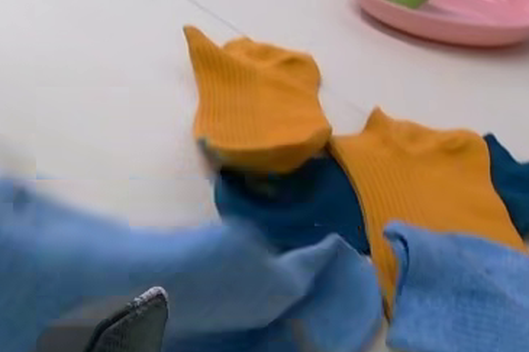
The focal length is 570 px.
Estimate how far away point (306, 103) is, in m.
0.359
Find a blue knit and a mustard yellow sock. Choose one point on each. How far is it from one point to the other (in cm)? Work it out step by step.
Blue knit: at (470, 296), depth ≈ 22.9 cm
Mustard yellow sock: at (261, 122), depth ≈ 33.6 cm
Gap in the image plane ≈ 13.2 cm
Depth gap = 33.6 − 22.9 = 10.7 cm
Total distance = √(gap in the image plane² + depth gap²) = √(13.2² + 10.7²) = 17.0 cm
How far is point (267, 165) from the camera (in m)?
0.273
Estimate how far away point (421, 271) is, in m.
0.224
